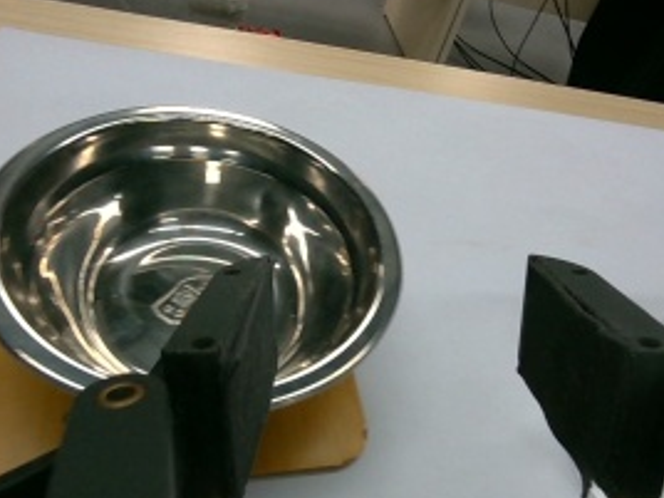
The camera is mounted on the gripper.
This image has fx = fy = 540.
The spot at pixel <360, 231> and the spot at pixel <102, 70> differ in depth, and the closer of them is the spot at pixel <360, 231>.
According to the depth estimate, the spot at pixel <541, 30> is 2257 mm from the camera.
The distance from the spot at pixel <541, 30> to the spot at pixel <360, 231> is 2412 mm.
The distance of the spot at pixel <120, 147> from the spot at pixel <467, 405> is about 172 mm.
